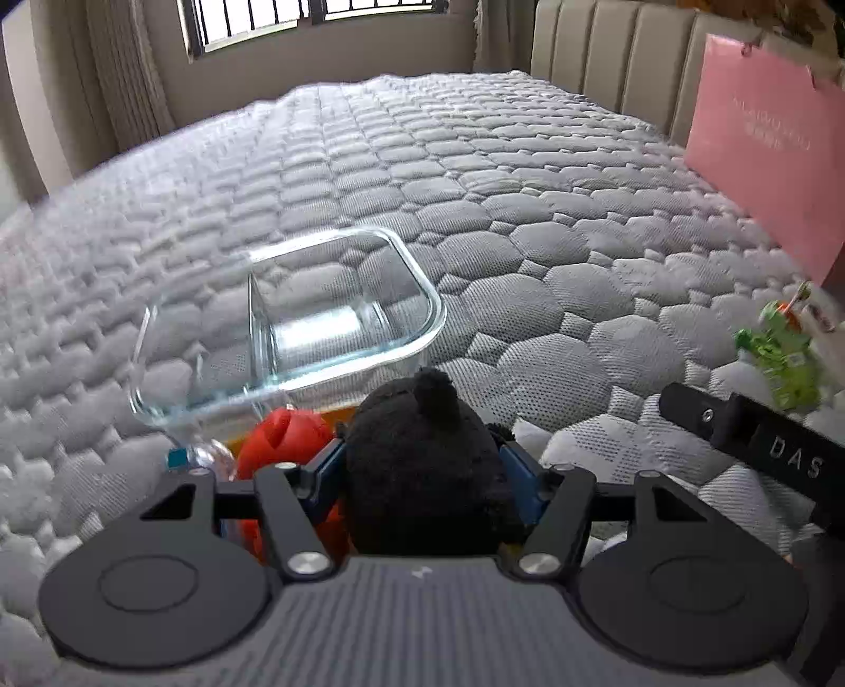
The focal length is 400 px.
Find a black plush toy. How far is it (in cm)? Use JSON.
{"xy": [423, 455], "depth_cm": 12.5}
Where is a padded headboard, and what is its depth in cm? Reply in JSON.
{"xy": [608, 58], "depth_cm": 73.4}
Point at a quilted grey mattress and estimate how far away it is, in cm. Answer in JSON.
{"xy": [528, 212], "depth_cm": 38.0}
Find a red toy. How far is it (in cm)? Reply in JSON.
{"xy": [280, 439], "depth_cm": 16.1}
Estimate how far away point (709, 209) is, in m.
0.402
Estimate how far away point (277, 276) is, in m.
0.330
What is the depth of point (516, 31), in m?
1.454
